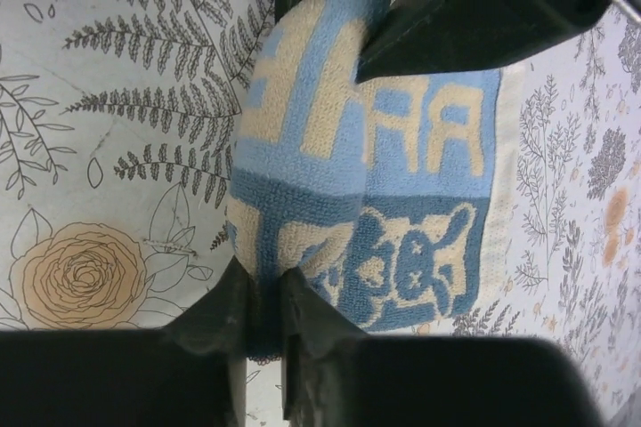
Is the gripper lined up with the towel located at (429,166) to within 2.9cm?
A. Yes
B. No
B. No
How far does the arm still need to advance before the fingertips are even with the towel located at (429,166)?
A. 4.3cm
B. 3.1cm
A. 4.3cm
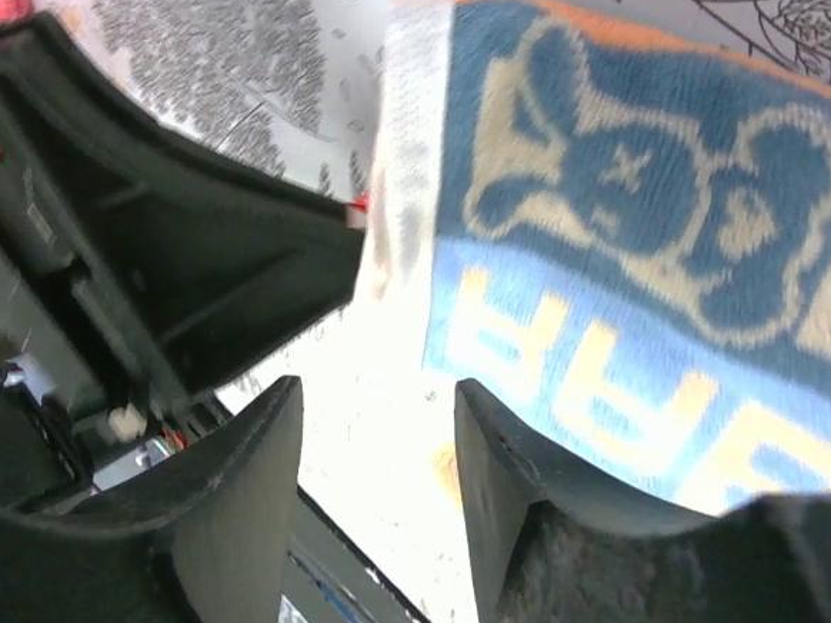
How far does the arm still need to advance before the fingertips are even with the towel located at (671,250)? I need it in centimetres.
1.6cm
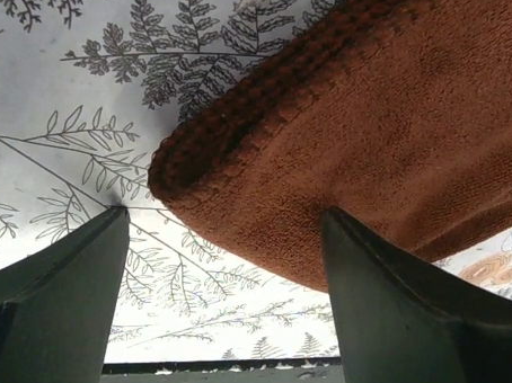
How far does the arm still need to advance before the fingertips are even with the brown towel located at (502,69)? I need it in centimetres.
2.4cm
